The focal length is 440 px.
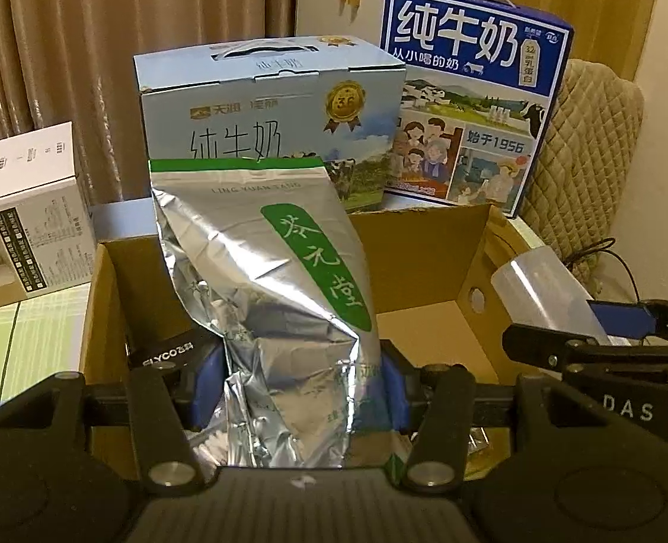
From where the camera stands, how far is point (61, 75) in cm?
102.1

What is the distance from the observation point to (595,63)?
0.62 metres

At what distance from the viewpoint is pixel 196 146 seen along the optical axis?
1.258ft

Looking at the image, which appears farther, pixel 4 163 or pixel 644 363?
pixel 4 163

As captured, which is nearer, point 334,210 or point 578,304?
point 334,210

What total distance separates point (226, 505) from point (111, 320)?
0.26 metres

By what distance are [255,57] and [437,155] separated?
0.27 metres

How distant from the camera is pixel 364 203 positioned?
1.760ft

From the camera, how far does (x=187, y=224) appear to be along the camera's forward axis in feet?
0.47

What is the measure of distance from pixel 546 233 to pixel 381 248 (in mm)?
567

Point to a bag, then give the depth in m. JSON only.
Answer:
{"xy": [278, 302], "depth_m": 0.133}

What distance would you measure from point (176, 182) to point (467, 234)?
0.30 metres

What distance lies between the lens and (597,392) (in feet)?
0.42

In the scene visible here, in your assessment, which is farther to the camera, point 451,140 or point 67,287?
point 451,140

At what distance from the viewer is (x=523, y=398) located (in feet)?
0.28

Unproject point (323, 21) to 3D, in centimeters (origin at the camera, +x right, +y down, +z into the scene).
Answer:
(-1.7, -60.5, 95.7)

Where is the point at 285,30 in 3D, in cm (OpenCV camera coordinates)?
(-13.4, -71.0, 116.7)

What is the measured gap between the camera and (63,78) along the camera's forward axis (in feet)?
3.38
